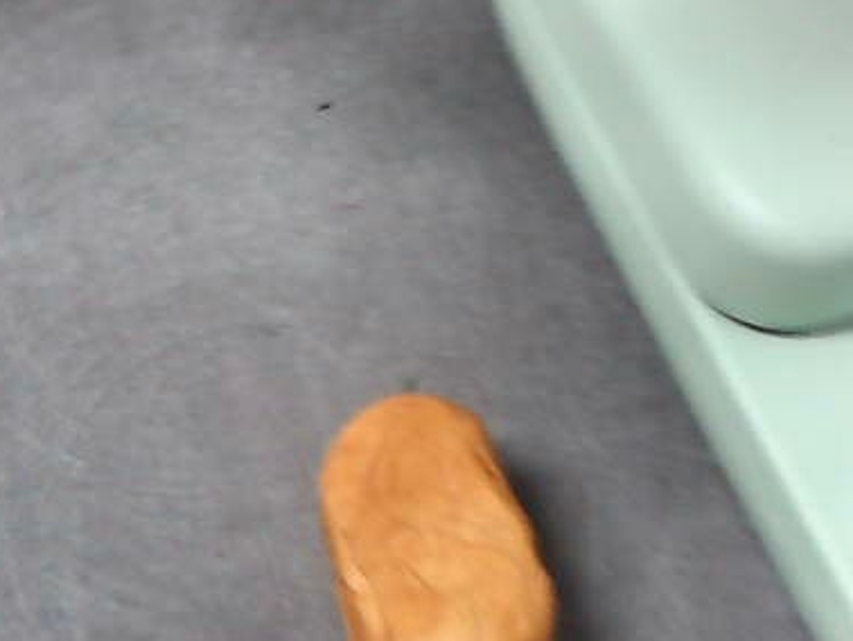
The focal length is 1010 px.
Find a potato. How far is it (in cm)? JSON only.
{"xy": [443, 585], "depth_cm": 23.2}
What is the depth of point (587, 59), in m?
0.263
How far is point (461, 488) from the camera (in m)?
0.242
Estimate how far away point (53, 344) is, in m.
0.310
